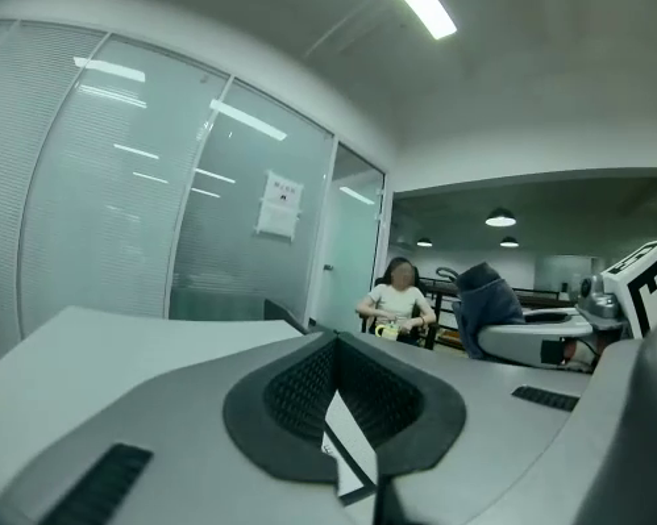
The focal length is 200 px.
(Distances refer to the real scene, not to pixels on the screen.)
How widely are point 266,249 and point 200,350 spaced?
1.023 meters

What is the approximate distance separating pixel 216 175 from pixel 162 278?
76.8cm

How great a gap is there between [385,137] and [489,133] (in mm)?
1318

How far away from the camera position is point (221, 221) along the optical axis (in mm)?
1265

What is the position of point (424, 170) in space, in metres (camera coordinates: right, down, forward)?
(1.241, -1.167, 2.230)

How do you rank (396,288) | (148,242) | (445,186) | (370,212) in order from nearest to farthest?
(148,242)
(396,288)
(445,186)
(370,212)

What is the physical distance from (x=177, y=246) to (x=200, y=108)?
3.226ft

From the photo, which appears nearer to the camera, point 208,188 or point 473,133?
point 208,188

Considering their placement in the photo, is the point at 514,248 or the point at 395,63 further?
the point at 514,248

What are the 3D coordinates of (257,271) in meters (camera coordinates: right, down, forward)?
(-0.542, 0.076, 1.481)

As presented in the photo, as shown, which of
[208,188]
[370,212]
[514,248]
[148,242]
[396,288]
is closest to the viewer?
[148,242]

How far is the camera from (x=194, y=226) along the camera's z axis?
115.3 centimetres

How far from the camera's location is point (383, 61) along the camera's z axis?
68.12 inches

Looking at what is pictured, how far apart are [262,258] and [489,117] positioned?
2858 mm

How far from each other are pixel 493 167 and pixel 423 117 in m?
1.300

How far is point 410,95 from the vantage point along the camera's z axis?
2.215m

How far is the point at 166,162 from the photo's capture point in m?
0.973

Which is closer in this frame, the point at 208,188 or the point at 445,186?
the point at 208,188

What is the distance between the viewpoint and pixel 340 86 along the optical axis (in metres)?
1.742

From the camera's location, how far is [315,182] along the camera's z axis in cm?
172.6

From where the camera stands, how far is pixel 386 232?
100.79 inches

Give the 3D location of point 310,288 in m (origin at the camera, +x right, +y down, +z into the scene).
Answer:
(-0.168, 0.242, 1.815)

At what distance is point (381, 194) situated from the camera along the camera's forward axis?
2.492 metres
